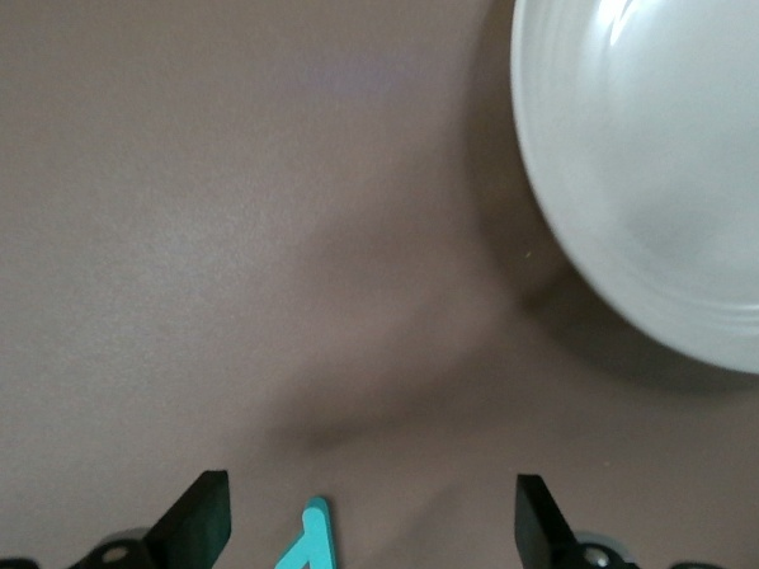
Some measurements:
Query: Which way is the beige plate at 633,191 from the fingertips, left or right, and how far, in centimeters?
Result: Right by 9.1 centimeters
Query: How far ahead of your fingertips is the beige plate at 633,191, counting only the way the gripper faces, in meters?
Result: 0.021 meters
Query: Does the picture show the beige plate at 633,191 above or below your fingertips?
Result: Above
